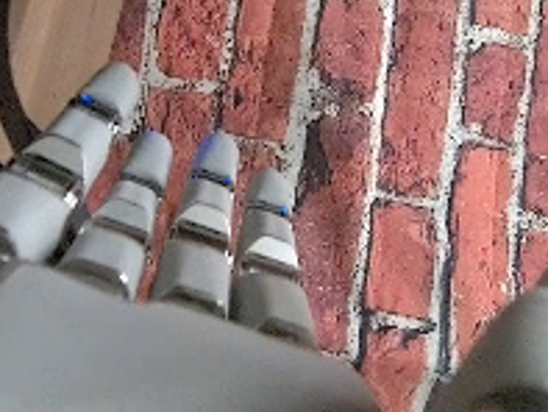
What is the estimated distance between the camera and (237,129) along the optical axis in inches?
20.41

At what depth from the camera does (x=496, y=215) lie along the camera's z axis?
1.782 ft

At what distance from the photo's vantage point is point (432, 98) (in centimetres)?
53.7

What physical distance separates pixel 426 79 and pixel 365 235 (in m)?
0.139

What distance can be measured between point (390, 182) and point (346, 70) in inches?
3.76

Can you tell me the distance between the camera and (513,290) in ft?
1.764

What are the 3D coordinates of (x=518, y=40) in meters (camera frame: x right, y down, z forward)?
(0.224, -0.141, 0.555)

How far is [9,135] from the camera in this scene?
229mm

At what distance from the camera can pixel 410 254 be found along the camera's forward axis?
522mm

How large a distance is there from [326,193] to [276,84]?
94 millimetres

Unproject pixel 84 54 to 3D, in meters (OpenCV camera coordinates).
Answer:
(-0.131, -0.098, 0.423)

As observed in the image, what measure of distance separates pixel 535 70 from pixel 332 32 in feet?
0.635

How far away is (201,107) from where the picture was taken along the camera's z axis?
1.706 ft

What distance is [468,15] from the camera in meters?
0.548

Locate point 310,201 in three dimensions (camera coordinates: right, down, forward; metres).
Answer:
(0.030, -0.005, 0.515)

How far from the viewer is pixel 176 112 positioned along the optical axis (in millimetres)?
519
